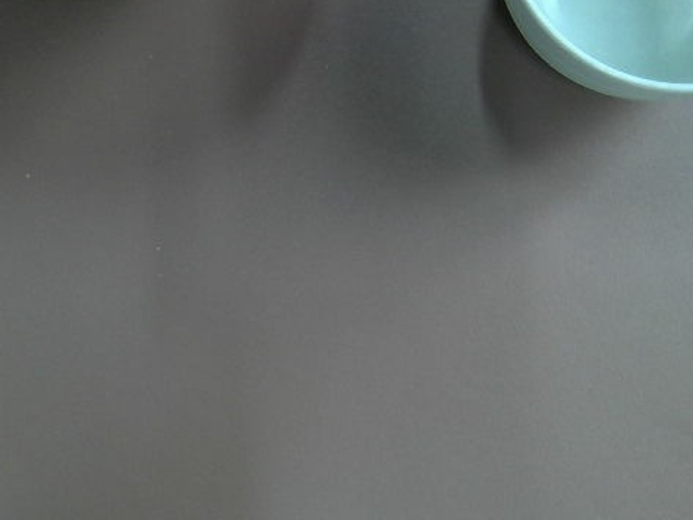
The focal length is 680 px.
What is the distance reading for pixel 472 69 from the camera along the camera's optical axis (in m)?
0.313

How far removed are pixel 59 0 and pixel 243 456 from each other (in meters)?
0.222

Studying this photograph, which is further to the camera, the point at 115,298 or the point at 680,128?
the point at 680,128

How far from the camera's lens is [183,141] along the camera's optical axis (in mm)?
303

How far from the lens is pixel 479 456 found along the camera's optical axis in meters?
0.295

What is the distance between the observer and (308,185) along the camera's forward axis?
0.995ft

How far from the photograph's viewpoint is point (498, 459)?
0.295m

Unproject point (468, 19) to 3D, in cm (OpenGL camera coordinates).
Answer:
(5.6, 11.0, -31.5)

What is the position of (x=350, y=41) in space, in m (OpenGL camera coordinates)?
(0.002, 0.100, -0.311)

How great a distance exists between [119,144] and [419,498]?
0.205 metres

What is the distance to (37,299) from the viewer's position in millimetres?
292

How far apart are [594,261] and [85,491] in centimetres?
24.4

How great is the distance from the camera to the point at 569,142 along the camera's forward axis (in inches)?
12.27

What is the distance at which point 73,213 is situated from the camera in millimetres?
297

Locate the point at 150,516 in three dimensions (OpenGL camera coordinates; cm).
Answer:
(-8.4, -11.0, -28.5)

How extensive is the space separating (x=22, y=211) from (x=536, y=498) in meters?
0.258

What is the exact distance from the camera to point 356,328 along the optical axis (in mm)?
298

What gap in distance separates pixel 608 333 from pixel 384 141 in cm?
13.1

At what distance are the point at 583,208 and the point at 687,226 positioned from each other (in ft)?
0.155

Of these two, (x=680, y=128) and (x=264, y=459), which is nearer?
(x=264, y=459)
